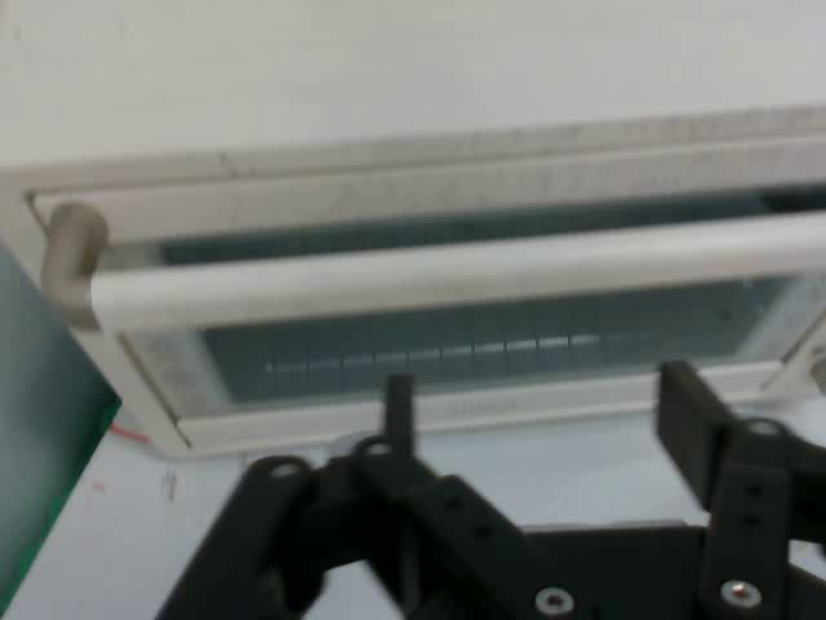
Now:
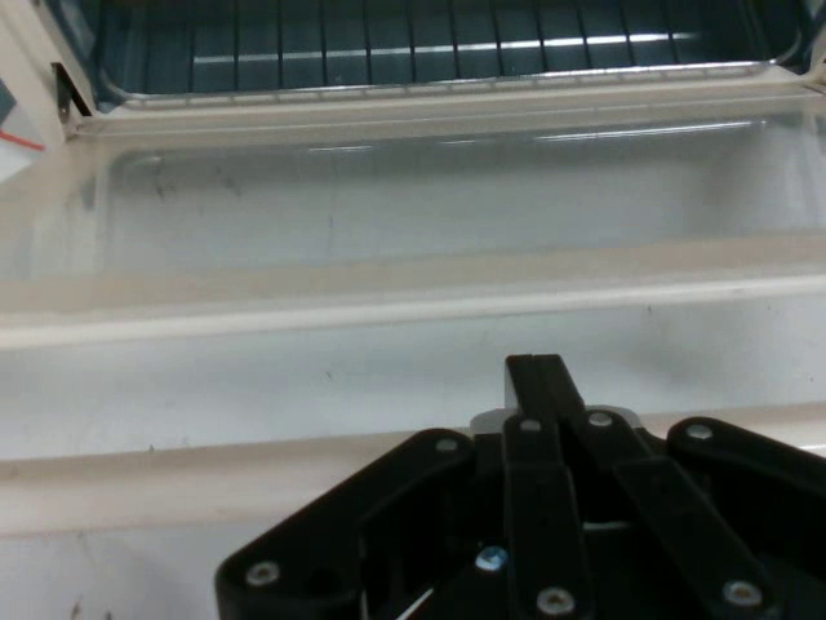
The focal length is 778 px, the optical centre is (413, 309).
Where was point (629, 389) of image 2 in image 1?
out of view
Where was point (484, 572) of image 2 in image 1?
on the gripper
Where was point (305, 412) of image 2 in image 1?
out of view
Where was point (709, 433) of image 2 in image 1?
on the gripper
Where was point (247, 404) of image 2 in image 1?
out of view
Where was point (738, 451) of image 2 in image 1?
on the gripper
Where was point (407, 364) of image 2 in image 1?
out of view
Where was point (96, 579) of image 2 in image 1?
out of view
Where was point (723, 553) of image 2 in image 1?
on the gripper
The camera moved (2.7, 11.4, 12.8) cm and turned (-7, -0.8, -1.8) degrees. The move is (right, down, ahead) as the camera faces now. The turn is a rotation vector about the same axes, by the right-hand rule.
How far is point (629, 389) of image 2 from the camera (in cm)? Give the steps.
Match in image 1: out of view, so can't triangulate
Depth ≈ 38.5 cm
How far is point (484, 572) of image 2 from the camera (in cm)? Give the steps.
Match in image 1: it moves with the camera, so can't triangulate
Depth ≈ 11.0 cm
